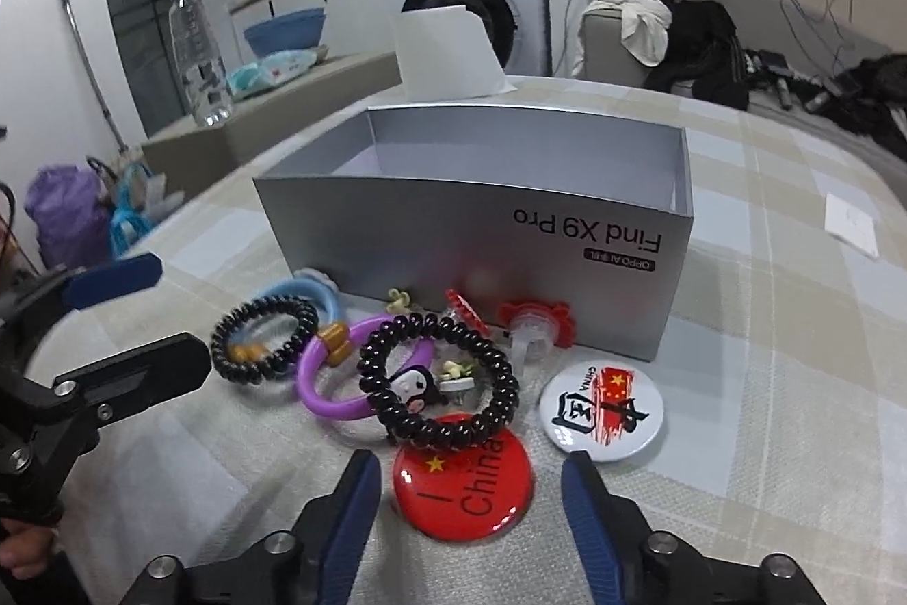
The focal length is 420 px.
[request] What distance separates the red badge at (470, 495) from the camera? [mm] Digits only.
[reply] 120
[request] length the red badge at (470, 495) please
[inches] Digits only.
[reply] 1.6
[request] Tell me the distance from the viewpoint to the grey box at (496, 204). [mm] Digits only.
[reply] 131
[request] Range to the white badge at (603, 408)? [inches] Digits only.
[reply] 5.3
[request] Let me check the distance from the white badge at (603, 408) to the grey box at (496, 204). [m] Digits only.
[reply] 0.075
